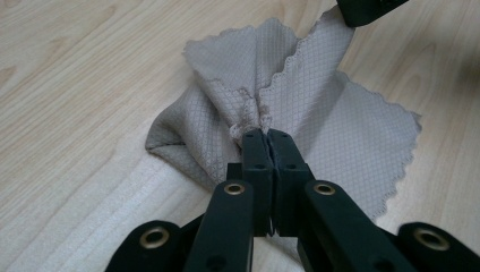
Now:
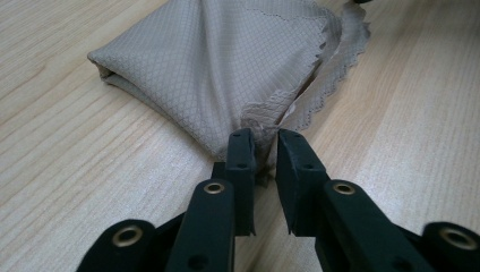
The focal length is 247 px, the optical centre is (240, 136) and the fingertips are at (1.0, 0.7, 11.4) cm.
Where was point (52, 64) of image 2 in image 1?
[120, 146]
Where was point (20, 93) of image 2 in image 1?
[95, 182]
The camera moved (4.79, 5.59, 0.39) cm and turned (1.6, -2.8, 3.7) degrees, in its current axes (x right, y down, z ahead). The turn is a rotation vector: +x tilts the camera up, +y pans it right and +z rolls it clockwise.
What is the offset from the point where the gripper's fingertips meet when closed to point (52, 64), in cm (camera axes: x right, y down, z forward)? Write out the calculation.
In image 1: (120, 146)
Lens distortion: small
With the camera's turn undone = (120, 146) rotated by (-1.6, 2.8, -3.7) degrees = (135, 160)
Disparity in y = 160 - 64 = 96 px
Pixels from centre = 160 - 136 = 24 px
Depth = (focal length × move down - pixels from centre × move ahead) / disparity = (247 × 5.59 - 24 × 0.39) / 96 = (1380.73 - 9.36) / 96 = 1371.37 / 96 = 14.3 cm
Right of the camera = (x - centre x) × depth / focal length = (52 - 240) × 14.3 / 247 = -10.9 cm
Down from the camera = (y - centre y) × depth / focal length = (64 - 136) × 14.3 / 247 = -4.2 cm
Offset = (right, down, depth) - fingertips = (-10.9, -4.2, 14.3) - (1.0, 0.7, 11.4) = (-11.9, -4.9, 2.9) cm
Is that point where the fingertips would close? no
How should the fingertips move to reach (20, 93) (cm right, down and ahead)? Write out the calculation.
In image 1: (95, 182)
Lens distortion: small
With the camera's turn undone = (95, 182) rotated by (-1.6, 2.8, -3.7) degrees = (113, 197)
Disparity in y = 197 - 93 = 104 px
Pixels from centre = 197 - 136 = 61 px
Depth = (focal length × move down - pixels from centre × move ahead) / disparity = (247 × 5.59 - 61 × 0.39) / 104 = (1380.73 - 23.79) / 104 = 1356.94 / 104 = 13.0 cm
Right of the camera = (x - centre x) × depth / focal length = (20 - 240) × 13.0 / 247 = -11.6 cm
Down from the camera = (y - centre y) × depth / focal length = (93 - 136) × 13.0 / 247 = -2.3 cm
Offset = (right, down, depth) - fingertips = (-11.6, -2.3, 13.0) - (1.0, 0.7, 11.4) = (-12.6, -3.0, 1.6) cm
Is that point where the fingertips would close? no
